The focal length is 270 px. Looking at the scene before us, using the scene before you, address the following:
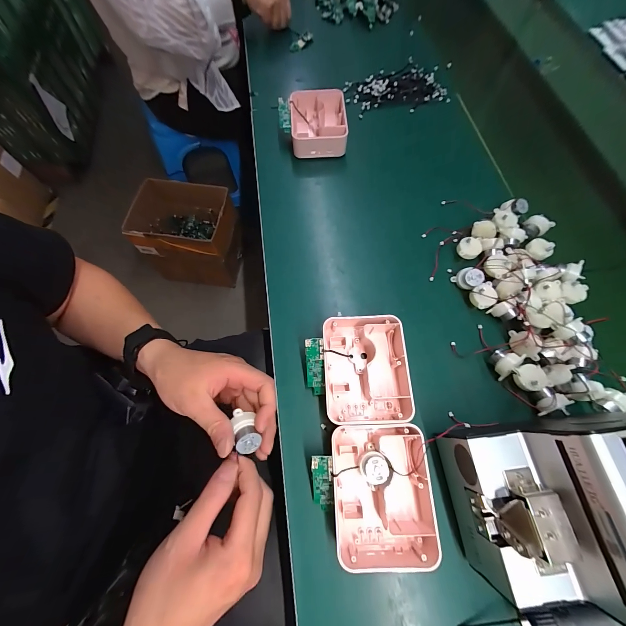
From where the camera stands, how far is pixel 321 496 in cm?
29.8

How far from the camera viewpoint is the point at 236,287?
1.188 m

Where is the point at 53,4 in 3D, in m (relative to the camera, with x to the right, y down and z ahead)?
(-1.164, -1.384, 1.211)

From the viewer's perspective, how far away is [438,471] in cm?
31.8

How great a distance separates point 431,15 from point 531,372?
0.833 m

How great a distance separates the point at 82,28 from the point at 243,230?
1.572 metres

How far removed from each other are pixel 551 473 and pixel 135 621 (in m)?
0.338

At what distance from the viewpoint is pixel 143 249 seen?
979 millimetres

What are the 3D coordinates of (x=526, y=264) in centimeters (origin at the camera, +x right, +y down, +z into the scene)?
(30.2, -6.8, 38.0)

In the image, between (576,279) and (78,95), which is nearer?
(576,279)

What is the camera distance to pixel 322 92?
0.502m

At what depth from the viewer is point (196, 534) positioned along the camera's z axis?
20.3cm

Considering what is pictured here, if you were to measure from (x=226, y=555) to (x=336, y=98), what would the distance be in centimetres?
65.4

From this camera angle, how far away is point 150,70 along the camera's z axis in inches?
28.72

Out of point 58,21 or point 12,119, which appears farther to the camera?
point 58,21

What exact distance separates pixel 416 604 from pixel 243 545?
21.0 cm

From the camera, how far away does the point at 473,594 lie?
27.2cm

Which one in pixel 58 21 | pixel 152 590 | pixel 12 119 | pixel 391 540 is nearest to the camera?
pixel 152 590

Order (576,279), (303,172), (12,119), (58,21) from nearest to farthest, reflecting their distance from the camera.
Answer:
(576,279), (303,172), (12,119), (58,21)

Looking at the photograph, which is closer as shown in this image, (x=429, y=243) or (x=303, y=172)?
(x=429, y=243)

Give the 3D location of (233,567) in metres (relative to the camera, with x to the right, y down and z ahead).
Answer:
(-0.057, 0.180, 0.191)

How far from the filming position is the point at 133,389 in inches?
11.39

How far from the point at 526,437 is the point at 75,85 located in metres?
2.033
